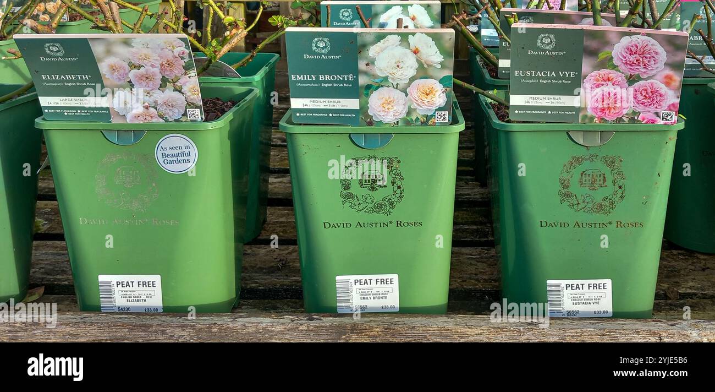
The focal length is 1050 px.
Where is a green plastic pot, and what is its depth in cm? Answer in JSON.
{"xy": [156, 203], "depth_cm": 120.2}
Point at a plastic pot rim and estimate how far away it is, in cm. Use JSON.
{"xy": [150, 124], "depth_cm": 116.6}
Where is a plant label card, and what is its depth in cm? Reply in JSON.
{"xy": [114, 76], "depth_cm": 115.3}
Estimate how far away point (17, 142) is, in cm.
126.5
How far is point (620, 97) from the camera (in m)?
1.147
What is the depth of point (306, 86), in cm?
115.8
